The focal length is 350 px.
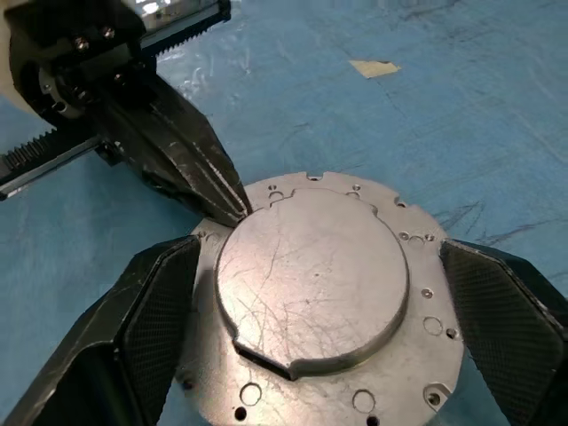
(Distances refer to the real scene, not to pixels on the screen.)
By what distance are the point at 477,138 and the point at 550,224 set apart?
5.9cm

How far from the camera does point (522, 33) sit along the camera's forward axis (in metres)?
0.25

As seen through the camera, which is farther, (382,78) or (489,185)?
(382,78)

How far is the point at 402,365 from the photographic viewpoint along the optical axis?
8.0 cm

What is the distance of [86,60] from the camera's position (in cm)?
11.2

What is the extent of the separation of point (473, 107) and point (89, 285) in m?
0.22

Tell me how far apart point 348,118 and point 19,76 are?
157 millimetres

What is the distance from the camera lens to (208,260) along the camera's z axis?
103 millimetres

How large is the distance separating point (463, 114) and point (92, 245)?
0.21 metres

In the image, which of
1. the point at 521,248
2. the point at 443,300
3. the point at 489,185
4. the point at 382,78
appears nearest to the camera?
the point at 443,300

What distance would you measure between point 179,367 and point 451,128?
0.596 ft

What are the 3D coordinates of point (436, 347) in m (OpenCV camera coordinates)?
(0.037, 0.032, 0.083)

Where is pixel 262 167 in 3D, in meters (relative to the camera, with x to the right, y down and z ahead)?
(-0.009, -0.025, 0.191)

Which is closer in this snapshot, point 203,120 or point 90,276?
point 203,120

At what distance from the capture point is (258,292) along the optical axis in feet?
0.29

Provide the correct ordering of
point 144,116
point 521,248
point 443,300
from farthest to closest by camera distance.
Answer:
point 521,248
point 144,116
point 443,300

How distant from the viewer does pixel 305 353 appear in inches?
3.08

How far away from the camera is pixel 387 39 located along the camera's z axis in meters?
0.26

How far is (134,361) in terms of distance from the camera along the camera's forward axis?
0.205 feet

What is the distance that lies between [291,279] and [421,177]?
113mm

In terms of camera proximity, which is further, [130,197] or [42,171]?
[130,197]

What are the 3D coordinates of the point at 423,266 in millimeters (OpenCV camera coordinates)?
(40, 15, 98)

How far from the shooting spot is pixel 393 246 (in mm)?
94
